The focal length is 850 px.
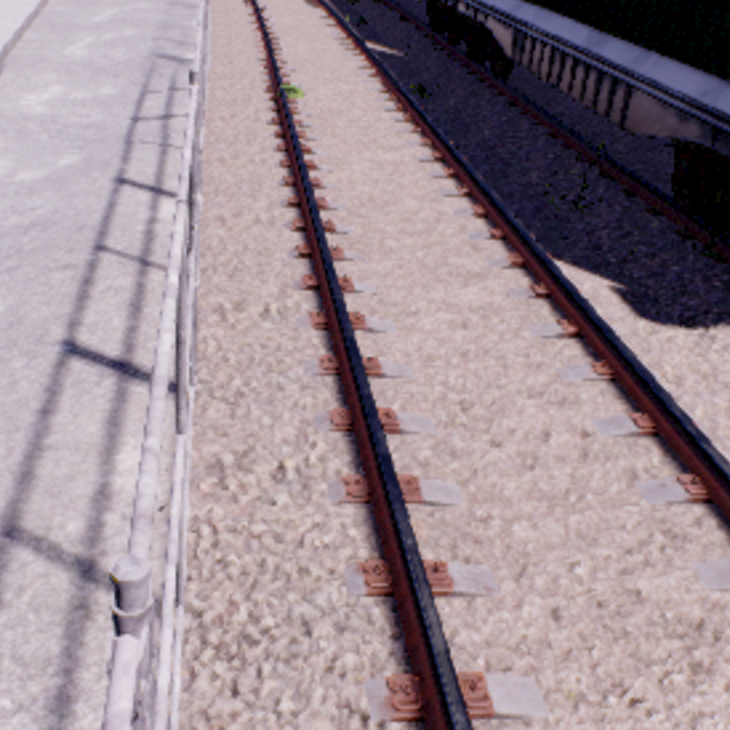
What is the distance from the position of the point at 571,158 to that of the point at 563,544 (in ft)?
28.2

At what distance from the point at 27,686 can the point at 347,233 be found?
228 inches

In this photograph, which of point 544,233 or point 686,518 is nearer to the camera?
point 686,518

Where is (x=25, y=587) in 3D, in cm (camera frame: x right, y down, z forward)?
(-171, 112, 425)

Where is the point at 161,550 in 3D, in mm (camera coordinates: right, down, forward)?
(-1109, 1002, 4599)

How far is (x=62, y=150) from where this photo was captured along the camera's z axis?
466 inches

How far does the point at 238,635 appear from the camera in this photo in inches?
158

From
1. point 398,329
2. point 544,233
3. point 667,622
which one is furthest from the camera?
point 544,233

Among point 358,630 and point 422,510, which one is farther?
point 422,510

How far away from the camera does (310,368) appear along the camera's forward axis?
20.1 feet

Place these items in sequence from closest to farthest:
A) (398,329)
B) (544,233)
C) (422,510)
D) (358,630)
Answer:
1. (358,630)
2. (422,510)
3. (398,329)
4. (544,233)

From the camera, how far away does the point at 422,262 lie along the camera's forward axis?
8.23 metres

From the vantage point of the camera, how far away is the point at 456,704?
3.46 m

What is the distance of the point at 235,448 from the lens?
5.32m

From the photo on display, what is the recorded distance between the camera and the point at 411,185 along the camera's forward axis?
10403 mm

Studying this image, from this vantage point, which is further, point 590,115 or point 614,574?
point 590,115

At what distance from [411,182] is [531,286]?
3251 mm

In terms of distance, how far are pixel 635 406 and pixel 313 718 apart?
11.7 feet

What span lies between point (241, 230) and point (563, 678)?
5.85 metres

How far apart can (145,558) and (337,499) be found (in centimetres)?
347

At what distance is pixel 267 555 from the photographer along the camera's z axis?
4471mm

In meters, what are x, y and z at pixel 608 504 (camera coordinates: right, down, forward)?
(1.45, 0.83, 5.14)

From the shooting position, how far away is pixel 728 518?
16.6 feet
